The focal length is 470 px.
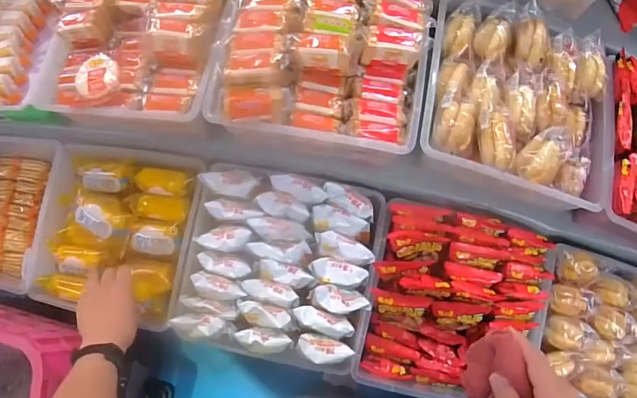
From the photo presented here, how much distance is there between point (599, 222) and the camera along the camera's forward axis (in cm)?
75.7

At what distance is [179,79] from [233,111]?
12.2 centimetres

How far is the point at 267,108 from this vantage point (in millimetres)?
630

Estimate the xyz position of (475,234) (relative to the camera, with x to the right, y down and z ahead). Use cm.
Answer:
(24.7, 4.8, 71.0)

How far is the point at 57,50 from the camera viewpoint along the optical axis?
0.68m

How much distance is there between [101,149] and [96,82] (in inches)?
7.16

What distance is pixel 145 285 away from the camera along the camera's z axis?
2.382ft

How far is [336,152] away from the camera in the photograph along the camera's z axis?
0.73m

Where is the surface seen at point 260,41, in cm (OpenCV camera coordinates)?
(-7.5, -22.7, 64.2)

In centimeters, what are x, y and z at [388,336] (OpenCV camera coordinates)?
(12.0, 22.5, 75.6)

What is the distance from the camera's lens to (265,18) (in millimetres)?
646

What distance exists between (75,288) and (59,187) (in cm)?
19.2

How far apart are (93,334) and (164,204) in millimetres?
285

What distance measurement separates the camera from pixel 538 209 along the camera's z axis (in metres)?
0.75

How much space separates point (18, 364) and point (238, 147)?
0.58 m

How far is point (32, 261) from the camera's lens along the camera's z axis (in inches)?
29.14

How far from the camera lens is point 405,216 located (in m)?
0.73
